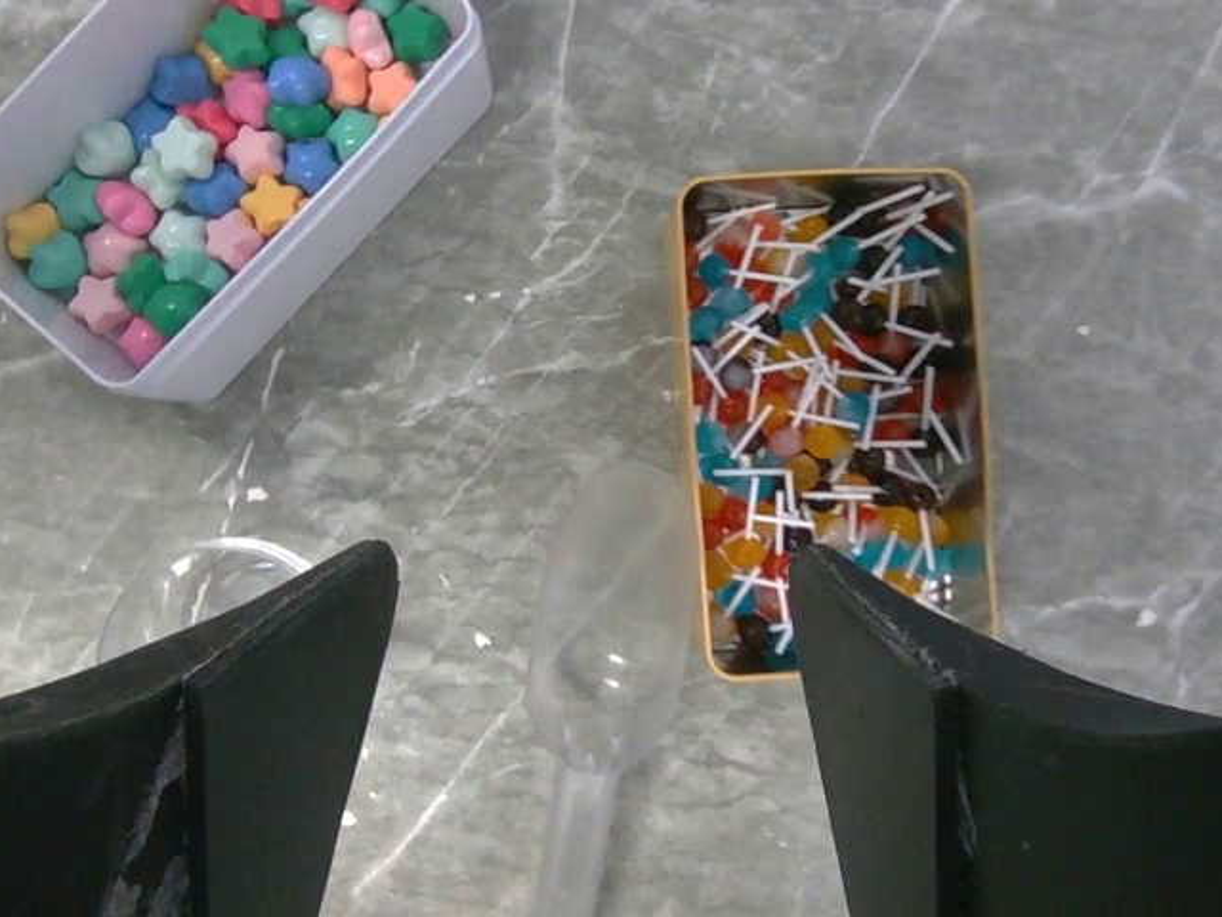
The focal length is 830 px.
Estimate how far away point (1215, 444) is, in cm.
37.7
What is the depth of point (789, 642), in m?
0.346
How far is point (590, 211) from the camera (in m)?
0.356
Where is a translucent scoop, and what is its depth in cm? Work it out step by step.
Position in the image: (621, 564)
Opposite edges: (527, 677), (675, 706)
Size in the image = √((675 − 527)² + (706 − 677)²) = 151 px
True size ≈ 6.5 cm
Distance from the camera = focal length × true size / size in the image = 830 × 6.5 / 151 = 35.7 cm
